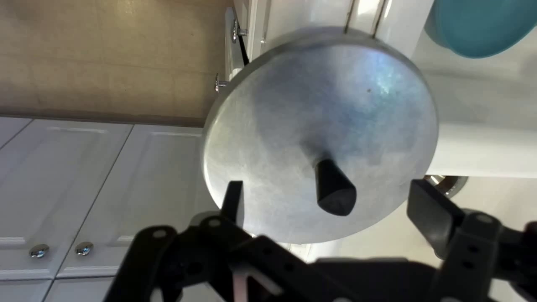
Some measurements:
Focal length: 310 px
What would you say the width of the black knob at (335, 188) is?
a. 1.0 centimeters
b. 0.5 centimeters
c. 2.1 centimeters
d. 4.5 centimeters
c
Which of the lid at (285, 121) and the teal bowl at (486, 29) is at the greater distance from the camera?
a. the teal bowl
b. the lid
a
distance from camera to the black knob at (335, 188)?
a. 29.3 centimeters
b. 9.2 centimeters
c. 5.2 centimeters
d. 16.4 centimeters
d
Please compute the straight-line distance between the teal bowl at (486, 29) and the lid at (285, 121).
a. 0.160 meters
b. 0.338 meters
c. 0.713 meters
b
